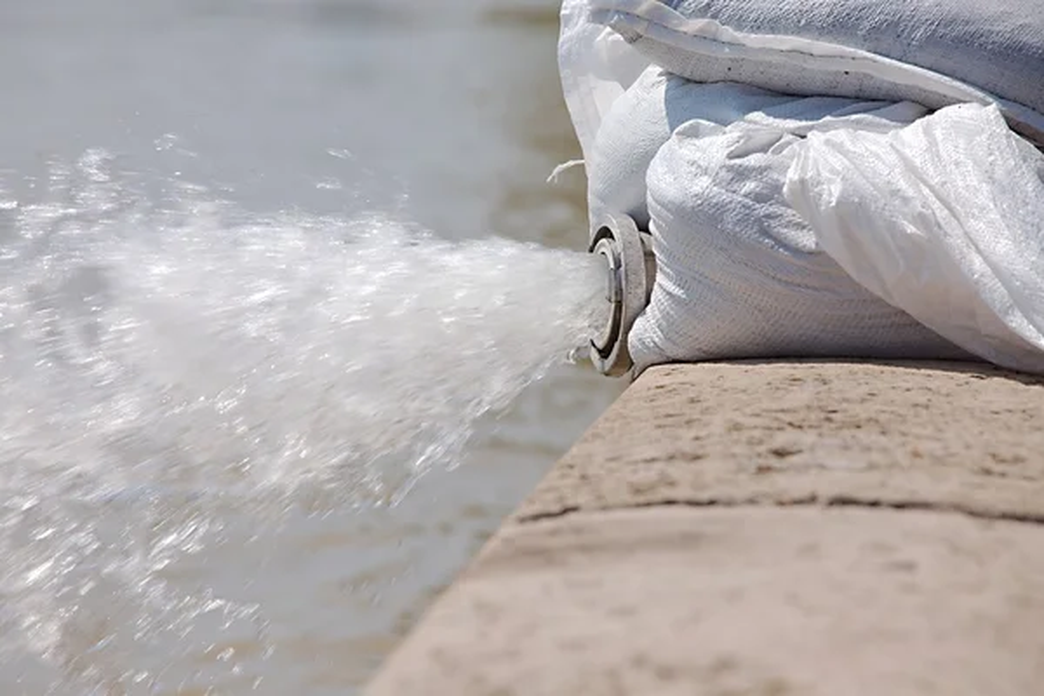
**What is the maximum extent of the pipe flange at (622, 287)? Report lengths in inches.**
It comes to about 5.3 in.

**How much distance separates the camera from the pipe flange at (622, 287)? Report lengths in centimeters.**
About 170.8 cm from the camera.

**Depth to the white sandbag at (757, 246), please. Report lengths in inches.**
I'd say 59.8 in.

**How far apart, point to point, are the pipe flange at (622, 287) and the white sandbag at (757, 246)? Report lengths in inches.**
Close to 8.3 in.

